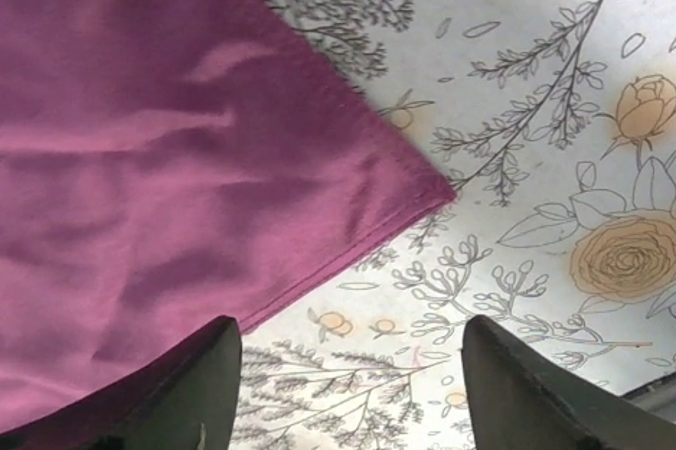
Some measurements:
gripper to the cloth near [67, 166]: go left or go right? Left
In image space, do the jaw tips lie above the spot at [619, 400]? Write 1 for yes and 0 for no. 1
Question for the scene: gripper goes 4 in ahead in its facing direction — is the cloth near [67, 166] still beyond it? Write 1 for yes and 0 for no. 0
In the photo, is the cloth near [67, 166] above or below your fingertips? Above
